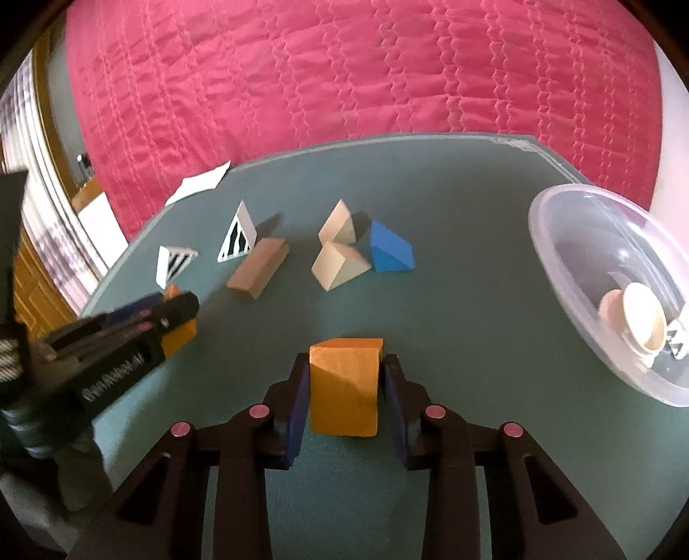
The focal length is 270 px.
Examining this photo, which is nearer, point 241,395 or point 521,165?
point 241,395

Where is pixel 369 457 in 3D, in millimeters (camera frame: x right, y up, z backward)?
(11, -78, -108)

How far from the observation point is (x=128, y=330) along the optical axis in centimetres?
8.6

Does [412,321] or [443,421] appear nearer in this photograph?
[443,421]

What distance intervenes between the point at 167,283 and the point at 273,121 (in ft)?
1.276

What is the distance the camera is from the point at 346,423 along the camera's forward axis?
10.7cm

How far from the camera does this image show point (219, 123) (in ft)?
1.448

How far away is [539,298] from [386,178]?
0.742 feet

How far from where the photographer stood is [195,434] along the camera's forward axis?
0.065m

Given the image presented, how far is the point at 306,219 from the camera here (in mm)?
263

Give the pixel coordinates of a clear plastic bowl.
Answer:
[560,241]

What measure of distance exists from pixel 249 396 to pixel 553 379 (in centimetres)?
17.5

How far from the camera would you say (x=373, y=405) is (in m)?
0.106

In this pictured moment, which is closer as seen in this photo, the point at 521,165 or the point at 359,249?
the point at 359,249

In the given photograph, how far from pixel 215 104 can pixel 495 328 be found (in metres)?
0.617

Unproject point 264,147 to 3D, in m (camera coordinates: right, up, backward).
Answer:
(-0.169, 0.302, -0.478)

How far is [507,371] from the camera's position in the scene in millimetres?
120

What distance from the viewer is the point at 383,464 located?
0.342 feet
